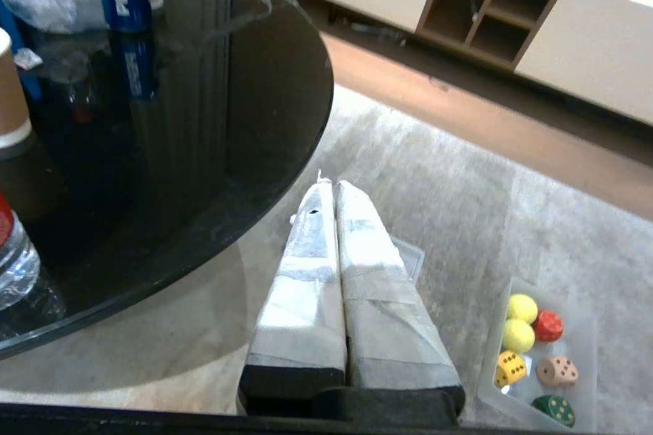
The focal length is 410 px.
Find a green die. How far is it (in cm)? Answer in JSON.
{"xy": [552, 404], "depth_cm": 71.8}
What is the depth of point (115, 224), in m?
0.36
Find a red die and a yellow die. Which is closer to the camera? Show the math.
Red die: pixel (549, 327), depth ≈ 82.5 cm
Yellow die: pixel (510, 373), depth ≈ 74.7 cm
Compare the depths: 74.7 < 82.5
Closer to the camera: yellow die
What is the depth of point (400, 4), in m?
1.49
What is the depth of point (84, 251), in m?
0.34
